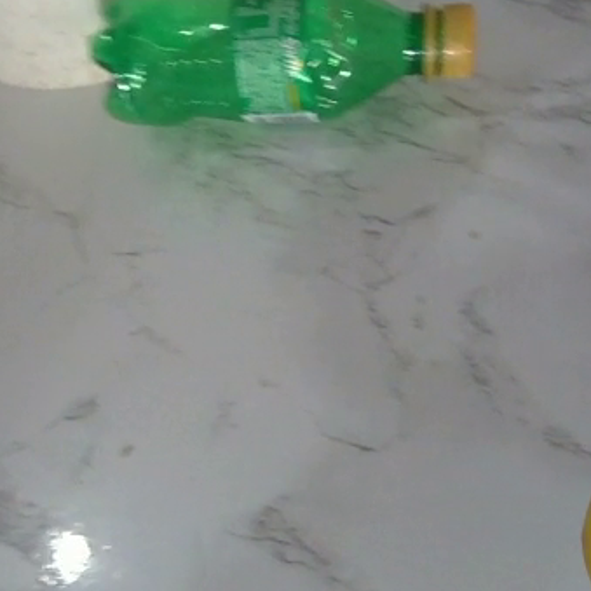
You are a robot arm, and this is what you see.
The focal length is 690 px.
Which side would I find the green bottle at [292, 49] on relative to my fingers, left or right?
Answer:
Right.
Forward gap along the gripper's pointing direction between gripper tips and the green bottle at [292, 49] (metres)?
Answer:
0.210 metres.
